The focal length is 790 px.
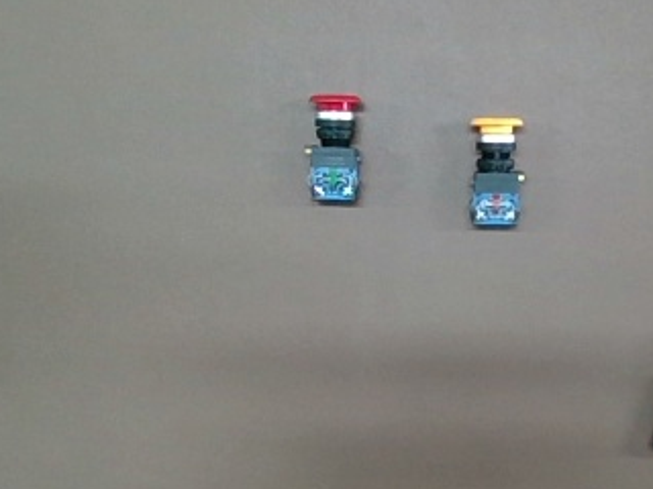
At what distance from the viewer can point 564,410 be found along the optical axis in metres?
0.604

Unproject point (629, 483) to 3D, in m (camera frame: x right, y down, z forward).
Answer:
(0.242, 0.193, 0.600)

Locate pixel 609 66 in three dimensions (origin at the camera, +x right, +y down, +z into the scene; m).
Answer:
(0.215, -0.137, 0.582)

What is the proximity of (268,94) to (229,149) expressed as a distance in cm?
5.2

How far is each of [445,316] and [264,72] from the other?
0.234 meters

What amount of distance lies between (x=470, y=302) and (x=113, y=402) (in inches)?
11.63

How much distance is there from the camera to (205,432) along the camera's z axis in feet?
2.122

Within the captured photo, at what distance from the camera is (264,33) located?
2.030 ft

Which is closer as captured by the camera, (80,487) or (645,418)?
(645,418)

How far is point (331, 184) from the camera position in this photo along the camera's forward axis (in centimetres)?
58.6

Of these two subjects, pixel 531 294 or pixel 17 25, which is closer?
pixel 531 294

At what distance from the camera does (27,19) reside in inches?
25.36

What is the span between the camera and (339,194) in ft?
1.927

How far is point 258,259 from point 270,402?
4.49 inches

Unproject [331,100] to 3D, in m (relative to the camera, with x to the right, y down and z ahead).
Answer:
(0.005, -0.104, 0.584)

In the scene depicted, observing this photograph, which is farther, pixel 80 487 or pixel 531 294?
pixel 80 487

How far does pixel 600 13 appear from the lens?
0.580m

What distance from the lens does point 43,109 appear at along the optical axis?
647 millimetres

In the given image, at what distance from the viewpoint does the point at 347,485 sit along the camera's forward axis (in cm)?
63.3

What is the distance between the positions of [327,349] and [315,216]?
0.105m

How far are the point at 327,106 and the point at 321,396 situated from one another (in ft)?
0.740
